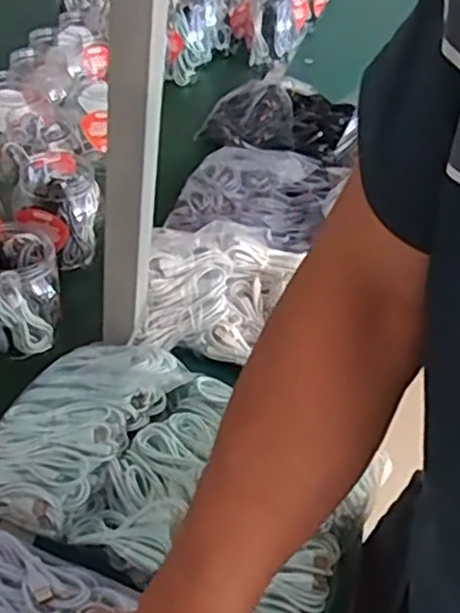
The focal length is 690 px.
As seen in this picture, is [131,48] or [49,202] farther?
[49,202]

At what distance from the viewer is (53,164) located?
0.913 meters

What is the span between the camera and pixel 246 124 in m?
1.233

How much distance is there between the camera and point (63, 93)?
3.684 ft

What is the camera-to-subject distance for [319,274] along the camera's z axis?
14.60 inches

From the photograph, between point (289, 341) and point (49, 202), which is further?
point (49, 202)

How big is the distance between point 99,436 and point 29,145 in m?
0.495

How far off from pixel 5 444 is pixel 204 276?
0.330m

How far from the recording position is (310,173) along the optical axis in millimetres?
1088

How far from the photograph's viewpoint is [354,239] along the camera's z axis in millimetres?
356

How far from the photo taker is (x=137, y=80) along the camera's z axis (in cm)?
62.7

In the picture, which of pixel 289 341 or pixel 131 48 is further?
pixel 131 48

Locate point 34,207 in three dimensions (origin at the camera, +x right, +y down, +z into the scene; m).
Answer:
(-0.245, -0.123, 0.848)

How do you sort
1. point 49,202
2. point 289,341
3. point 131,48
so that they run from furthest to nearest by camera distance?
point 49,202, point 131,48, point 289,341

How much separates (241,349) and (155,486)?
216 mm

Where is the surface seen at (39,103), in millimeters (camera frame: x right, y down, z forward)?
(-290, -308, 1036)

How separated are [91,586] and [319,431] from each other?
0.940 ft

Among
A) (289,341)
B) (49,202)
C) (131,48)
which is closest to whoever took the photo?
(289,341)

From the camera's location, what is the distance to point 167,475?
653 mm

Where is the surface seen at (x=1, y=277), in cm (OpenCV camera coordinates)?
(-23.7, -3.0, 69.9)

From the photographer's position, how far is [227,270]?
0.897 metres

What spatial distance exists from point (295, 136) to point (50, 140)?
0.461m

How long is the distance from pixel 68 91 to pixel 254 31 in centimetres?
55.9
